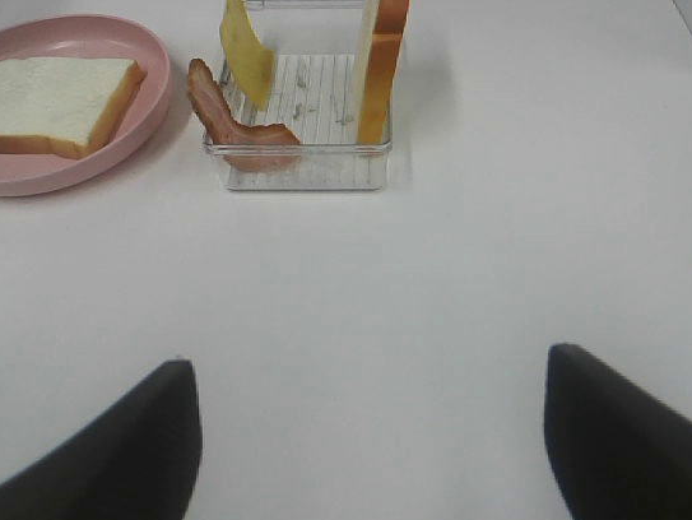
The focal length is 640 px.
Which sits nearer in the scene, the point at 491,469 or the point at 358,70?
the point at 491,469

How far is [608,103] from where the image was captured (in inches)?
20.25

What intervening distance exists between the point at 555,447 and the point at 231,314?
1.035ft

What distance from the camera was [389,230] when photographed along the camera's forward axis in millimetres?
447

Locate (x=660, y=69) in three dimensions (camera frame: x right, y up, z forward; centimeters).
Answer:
(26.9, 16.3, 53.7)

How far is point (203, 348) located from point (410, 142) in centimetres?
22.7

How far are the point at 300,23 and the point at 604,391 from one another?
0.513 meters

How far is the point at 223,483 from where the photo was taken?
1.143 feet

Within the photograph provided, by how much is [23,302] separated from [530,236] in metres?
0.339

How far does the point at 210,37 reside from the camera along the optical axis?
596mm

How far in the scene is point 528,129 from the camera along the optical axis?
0.501m

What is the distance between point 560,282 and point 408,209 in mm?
116

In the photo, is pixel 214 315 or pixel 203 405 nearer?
pixel 203 405

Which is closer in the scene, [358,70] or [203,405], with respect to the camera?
[203,405]

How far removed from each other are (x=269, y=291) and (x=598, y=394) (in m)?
0.335

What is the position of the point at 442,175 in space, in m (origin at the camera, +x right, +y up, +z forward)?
(0.073, 0.064, 0.476)

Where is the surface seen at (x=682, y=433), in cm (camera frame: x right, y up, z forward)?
(4.5, -2.3, 8.6)

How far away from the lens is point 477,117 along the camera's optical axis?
1.678 ft

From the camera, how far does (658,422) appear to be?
89 millimetres

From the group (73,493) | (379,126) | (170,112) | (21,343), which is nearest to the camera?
(73,493)

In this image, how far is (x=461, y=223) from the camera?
44.6 cm

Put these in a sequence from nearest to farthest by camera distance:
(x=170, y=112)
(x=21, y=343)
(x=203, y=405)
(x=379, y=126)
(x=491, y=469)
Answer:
(x=491, y=469) → (x=203, y=405) → (x=21, y=343) → (x=379, y=126) → (x=170, y=112)

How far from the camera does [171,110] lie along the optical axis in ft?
1.755
